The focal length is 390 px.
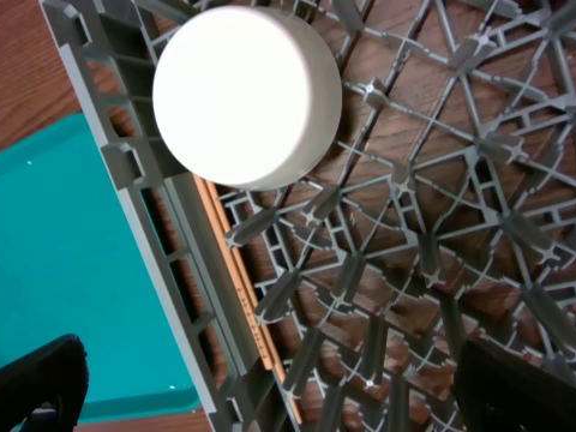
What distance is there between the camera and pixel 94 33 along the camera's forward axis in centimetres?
25.5

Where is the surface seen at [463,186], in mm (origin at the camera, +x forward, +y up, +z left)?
(265, 20, -117)

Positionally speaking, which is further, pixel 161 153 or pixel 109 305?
pixel 109 305

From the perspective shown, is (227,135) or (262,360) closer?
(227,135)

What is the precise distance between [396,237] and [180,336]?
0.168m

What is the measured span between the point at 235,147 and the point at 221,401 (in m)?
0.174

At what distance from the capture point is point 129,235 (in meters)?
0.370

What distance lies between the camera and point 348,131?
0.950 feet

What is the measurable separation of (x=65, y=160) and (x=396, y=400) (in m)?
0.364

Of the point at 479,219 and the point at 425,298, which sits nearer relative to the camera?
the point at 479,219

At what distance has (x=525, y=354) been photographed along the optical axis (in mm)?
283

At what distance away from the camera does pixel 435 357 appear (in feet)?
0.983

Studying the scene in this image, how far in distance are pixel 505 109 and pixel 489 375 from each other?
0.714 ft

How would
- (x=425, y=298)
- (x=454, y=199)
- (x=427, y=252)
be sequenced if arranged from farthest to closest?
(x=425, y=298), (x=454, y=199), (x=427, y=252)

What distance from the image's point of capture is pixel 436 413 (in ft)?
0.968

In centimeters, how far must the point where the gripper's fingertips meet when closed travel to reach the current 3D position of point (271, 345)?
24.1

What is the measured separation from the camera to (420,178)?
273mm

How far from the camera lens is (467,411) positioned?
3.66 inches

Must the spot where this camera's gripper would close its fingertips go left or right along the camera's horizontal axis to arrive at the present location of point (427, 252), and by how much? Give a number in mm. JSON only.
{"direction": "right", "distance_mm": 89}

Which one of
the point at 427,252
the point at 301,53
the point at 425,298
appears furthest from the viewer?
the point at 425,298

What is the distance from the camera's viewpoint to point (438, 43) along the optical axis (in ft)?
0.857

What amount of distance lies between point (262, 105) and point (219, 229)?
127 mm

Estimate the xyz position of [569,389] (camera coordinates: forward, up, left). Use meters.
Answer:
(0.069, -0.030, -0.049)

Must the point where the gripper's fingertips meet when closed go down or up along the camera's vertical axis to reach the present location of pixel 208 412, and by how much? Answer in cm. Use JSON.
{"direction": "down", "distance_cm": 9.8}

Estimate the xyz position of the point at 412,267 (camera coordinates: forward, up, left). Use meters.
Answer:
(0.291, -0.037, -0.091)

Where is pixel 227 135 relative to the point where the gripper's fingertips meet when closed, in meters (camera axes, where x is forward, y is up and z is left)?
(0.127, 0.081, 0.030)

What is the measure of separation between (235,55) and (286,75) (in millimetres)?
30
